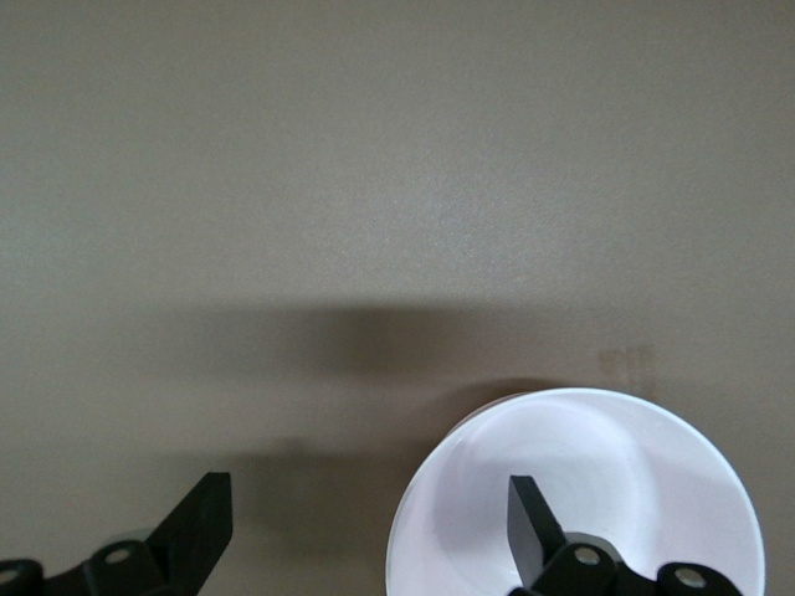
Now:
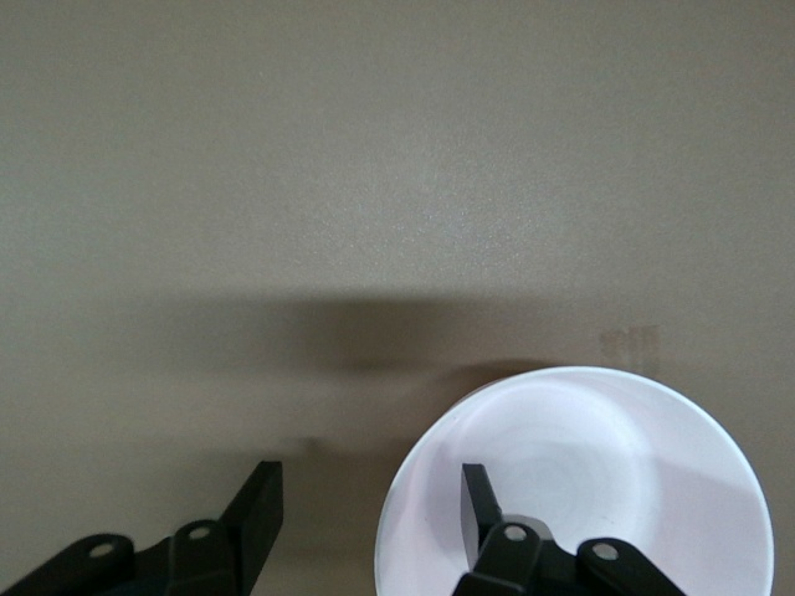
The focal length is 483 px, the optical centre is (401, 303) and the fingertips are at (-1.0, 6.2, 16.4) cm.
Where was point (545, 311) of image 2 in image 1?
[546, 330]
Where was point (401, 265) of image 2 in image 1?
[406, 276]
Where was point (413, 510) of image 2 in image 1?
[421, 520]
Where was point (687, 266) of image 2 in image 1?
[681, 287]
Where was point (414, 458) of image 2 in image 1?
[423, 471]
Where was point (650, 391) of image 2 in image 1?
[649, 413]
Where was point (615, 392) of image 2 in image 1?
[615, 412]
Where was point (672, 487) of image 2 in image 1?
[670, 501]
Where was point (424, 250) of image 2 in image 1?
[428, 259]
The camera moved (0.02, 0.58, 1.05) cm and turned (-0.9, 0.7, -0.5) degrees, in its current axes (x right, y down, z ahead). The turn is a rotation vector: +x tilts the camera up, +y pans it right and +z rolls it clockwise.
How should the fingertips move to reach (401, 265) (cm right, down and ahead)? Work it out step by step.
In image 1: (406, 276)
Lens distortion: small, but the point shifts too little to triangulate reliably
Estimated depth: about 18.4 cm
Right of the camera = (x - centre x) * depth / focal length = (401 - 401) * 18.4 / 483 = 0.0 cm
Down from the camera = (y - centre y) * depth / focal length = (265 - 303) * 18.4 / 483 = -1.4 cm
Offset = (right, down, depth) - fingertips = (0.0, -1.4, 18.4) - (-1.0, 6.2, 16.4) = (1.0, -7.6, 2.0) cm
Would the fingertips close on that exact spot? no
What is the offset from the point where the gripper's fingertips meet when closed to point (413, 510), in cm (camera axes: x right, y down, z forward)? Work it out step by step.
In image 1: (421, 520)
Lens distortion: small
Corrected for the turn = (421, 520) rotated by (0.9, -0.7, 0.5) degrees = (413, 511)
Shift in y = 511 - 510 = 1 px, too small to triangulate
Estimated depth: about 18.0 cm
Right of the camera = (x - centre x) * depth / focal length = (413 - 401) * 18.0 / 483 = 0.4 cm
Down from the camera = (y - centre y) * depth / focal length = (510 - 303) * 18.0 / 483 = 7.7 cm
Offset = (right, down, depth) - fingertips = (0.4, 7.7, 18.0) - (-1.0, 6.2, 16.4) = (1.4, 1.5, 1.6) cm
Would the fingertips close on that exact spot? maybe
